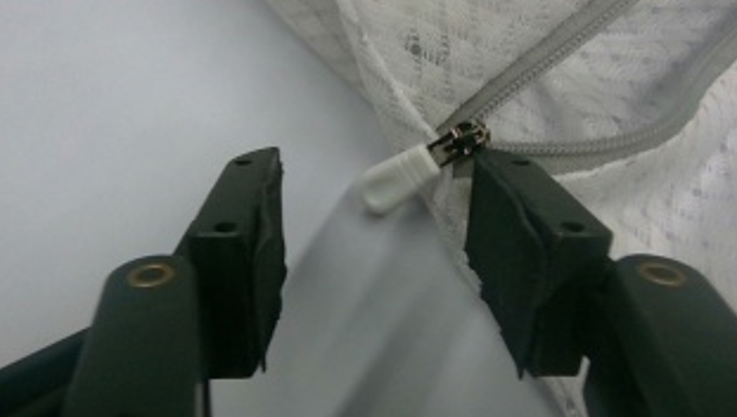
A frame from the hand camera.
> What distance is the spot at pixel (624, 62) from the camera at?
about 5.1 inches
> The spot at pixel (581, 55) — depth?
about 5.0 inches
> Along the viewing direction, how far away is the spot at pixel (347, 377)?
about 4.2 inches
